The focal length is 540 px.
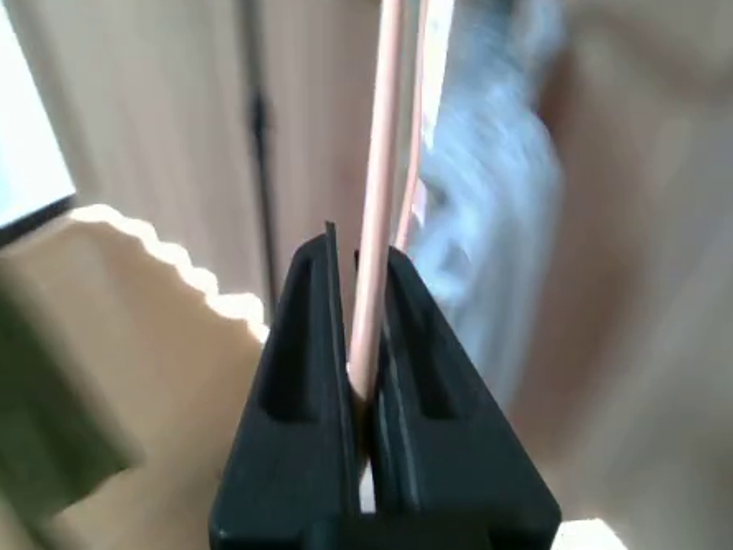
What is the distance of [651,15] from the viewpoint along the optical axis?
17.62 inches

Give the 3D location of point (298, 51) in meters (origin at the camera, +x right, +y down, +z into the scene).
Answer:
(-0.082, -0.269, 0.644)

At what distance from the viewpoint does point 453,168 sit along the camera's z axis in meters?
0.564

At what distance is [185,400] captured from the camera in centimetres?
118.6

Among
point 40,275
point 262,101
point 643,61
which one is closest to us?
point 643,61

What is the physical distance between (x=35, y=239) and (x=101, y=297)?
37.1 cm

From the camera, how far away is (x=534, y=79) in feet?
1.725

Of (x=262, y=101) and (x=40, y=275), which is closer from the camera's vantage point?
(x=262, y=101)

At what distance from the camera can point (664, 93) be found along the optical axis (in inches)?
18.82

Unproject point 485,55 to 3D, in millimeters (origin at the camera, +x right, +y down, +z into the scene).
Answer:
(114, -213, 535)

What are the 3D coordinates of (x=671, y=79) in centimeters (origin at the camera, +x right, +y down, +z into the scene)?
(25.0, -16.1, 46.9)

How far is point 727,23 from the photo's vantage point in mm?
428

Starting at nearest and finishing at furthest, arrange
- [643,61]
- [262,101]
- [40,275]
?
[643,61] < [262,101] < [40,275]

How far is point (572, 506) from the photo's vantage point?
955mm

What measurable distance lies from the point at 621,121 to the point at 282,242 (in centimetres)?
56.5

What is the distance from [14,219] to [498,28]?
1730 mm

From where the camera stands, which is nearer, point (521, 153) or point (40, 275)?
point (521, 153)

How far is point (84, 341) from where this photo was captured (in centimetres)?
129.1

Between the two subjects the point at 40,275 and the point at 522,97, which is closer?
the point at 522,97

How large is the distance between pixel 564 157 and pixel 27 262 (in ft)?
4.947

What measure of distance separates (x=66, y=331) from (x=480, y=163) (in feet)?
3.948

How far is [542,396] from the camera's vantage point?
2.671 feet

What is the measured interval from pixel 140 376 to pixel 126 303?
24.1cm
